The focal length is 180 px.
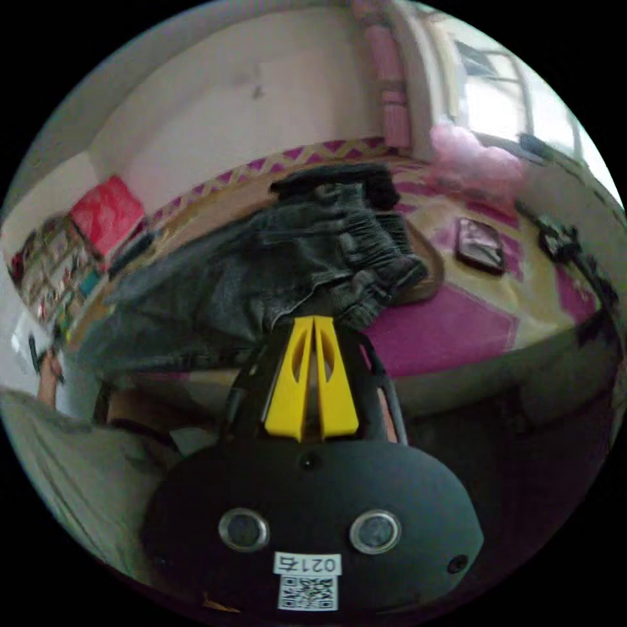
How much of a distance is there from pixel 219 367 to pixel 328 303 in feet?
0.72

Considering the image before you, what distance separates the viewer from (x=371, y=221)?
1.170ft

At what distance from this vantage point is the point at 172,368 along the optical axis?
314 mm

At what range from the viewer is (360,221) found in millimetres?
361

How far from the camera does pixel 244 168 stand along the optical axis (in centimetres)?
185.6

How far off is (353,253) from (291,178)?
557 mm

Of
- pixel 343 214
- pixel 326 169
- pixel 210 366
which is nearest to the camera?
pixel 210 366

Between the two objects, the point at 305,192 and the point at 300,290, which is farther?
the point at 305,192

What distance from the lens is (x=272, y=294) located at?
335 millimetres

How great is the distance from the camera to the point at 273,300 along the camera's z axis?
32.7 cm

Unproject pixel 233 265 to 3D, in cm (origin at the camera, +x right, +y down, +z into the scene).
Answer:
(-18.9, -12.4, 39.6)

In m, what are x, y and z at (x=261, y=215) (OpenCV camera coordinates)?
(-0.192, -0.378, 0.595)

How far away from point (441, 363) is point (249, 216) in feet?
2.58

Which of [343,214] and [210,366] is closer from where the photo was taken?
[210,366]

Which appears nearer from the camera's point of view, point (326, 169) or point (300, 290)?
point (300, 290)

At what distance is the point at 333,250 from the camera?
348 millimetres

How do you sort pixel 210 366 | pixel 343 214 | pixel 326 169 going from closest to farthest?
pixel 210 366
pixel 343 214
pixel 326 169

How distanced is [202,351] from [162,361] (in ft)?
0.44

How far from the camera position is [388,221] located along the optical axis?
37.7 cm

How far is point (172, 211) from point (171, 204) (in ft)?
0.39

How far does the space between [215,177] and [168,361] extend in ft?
9.22

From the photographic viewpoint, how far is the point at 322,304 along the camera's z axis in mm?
307

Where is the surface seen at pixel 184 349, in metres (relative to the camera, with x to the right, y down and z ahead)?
(-0.268, 0.064, 0.322)
